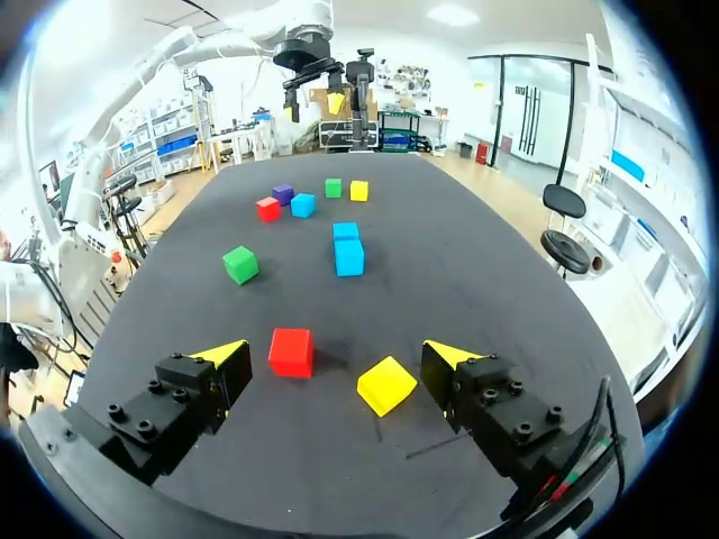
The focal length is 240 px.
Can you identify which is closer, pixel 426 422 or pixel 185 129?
pixel 426 422

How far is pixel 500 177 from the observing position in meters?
3.161

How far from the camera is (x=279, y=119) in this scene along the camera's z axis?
348.9cm

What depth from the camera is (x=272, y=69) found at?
292.4 centimetres

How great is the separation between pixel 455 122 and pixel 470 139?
0.490m

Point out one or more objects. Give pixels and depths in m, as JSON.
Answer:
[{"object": "yellow cube", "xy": [387, 386], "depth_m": 0.143}]

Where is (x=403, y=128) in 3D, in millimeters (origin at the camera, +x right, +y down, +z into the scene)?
(1100, -2449, 3786)

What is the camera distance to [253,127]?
79.56 inches

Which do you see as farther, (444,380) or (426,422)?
(426,422)

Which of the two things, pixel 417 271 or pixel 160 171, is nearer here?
pixel 417 271

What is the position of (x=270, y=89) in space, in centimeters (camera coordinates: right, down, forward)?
(-126.8, -296.0, 314.3)

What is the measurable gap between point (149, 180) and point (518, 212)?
20.147ft

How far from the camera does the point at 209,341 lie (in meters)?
0.200

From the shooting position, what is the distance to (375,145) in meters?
3.673

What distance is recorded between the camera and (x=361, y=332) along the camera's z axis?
21.4 centimetres

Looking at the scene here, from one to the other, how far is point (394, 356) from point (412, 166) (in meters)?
0.589

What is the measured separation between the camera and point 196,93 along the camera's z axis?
2735mm

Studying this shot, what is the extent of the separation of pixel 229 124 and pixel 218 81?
0.919 metres
